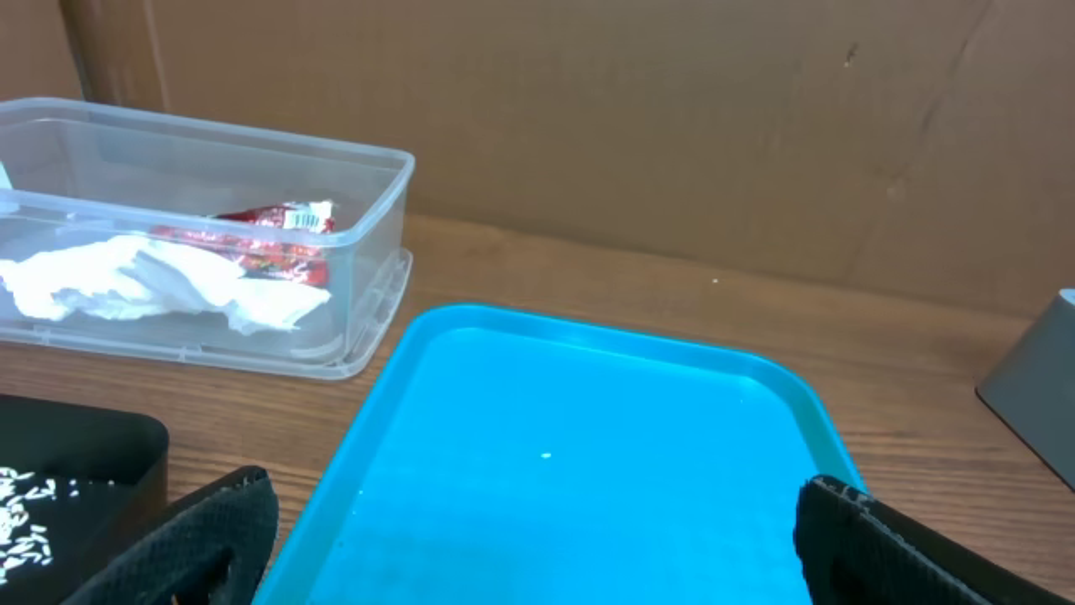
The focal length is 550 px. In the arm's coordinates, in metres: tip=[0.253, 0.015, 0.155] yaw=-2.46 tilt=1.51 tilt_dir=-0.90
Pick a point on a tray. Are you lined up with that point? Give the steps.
Tray: at (576, 461)
Where the gripper would land if lowered vertically: below the image
Offset right in the image ≈ 0.050 m
Offset up in the image ≈ 0.172 m
Image right, in the arm's axes = (cos(yaw), sin(yaw)) = (cos(-2.46), sin(-2.46)) = (-0.777, -0.630)
Image up, in the arm's axes = (-sin(yaw), cos(yaw)) = (0.630, -0.777)
Move = offset right × image right + offset up × image up = 0.050 × (-0.777, -0.630) + 0.172 × (0.630, -0.777) = (0.070, -0.165) m
New position = tip + move = (0.253, 0.015) + (0.070, -0.165) = (0.323, -0.150) m
Length of the move = √(0.070² + (-0.165)²) = 0.179 m
Lined up (within 0.02 m)? 0.179 ≥ 0.02, so no
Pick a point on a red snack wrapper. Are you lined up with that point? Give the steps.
Red snack wrapper: at (274, 259)
Where the gripper would land if lowered vertically: below the image
Offset right in the image ≈ -0.144 m
Offset up in the image ≈ 0.225 m
Image right, in the arm's axes = (cos(yaw), sin(yaw)) = (cos(-2.46), sin(-2.46)) = (-0.777, -0.630)
Image up, in the arm's axes = (-sin(yaw), cos(yaw)) = (0.630, -0.777)
Move = offset right × image right + offset up × image up = -0.144 × (-0.777, -0.630) + 0.225 × (0.630, -0.777) = (0.254, -0.084) m
New position = tip + move = (0.253, 0.015) + (0.254, -0.084) = (0.507, -0.069) m
Length of the move = √(0.254² + (-0.084)²) = 0.268 m
Lined up (within 0.02 m)? 0.268 ≥ 0.02, so no
